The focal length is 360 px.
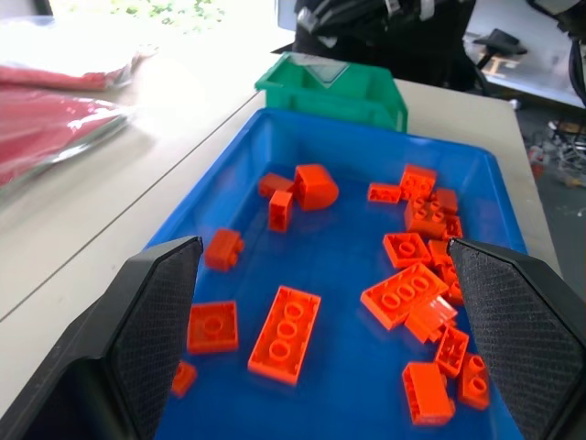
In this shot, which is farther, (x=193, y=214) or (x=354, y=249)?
(x=354, y=249)

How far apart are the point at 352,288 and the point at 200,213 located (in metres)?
0.124

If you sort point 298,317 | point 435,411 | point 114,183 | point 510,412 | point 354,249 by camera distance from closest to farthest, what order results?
point 510,412 < point 435,411 < point 298,317 < point 354,249 < point 114,183

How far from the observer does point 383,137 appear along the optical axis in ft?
1.132

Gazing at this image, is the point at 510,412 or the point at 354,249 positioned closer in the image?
the point at 510,412

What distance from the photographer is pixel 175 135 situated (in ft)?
1.425

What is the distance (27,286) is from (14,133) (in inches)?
7.65

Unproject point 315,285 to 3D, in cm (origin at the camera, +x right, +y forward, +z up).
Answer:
(1.7, 26.8, -4.7)

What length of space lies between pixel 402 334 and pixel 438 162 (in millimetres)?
182

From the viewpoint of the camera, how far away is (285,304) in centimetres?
24.3

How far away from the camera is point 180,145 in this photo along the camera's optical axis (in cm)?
41.8

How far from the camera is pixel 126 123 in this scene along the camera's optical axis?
44.2cm

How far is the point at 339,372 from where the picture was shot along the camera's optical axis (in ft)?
0.726

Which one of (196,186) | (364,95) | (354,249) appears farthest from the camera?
(364,95)

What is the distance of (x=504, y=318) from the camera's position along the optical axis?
0.246 ft

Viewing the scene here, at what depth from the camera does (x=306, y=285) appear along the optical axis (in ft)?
0.878

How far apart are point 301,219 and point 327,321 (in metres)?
0.104

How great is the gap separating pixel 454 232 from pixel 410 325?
10.8 centimetres

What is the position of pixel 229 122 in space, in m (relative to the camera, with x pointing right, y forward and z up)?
(-0.082, 0.467, 0.130)

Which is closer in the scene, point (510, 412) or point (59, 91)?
point (510, 412)

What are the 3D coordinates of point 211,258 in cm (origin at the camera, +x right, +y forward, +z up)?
(-6.0, 26.6, -2.6)

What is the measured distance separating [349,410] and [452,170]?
244 millimetres

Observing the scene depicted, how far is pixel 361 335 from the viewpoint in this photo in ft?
0.787
